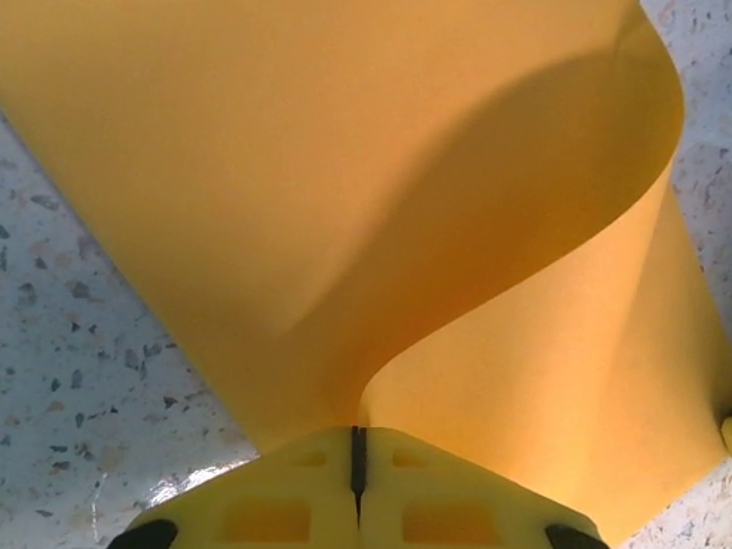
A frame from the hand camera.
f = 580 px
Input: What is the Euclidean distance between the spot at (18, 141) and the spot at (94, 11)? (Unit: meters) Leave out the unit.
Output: 0.023
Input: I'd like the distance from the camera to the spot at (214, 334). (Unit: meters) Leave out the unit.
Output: 0.099
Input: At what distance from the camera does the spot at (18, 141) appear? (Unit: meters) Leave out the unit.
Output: 0.084
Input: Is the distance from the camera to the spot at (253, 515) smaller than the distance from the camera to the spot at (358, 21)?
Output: Yes
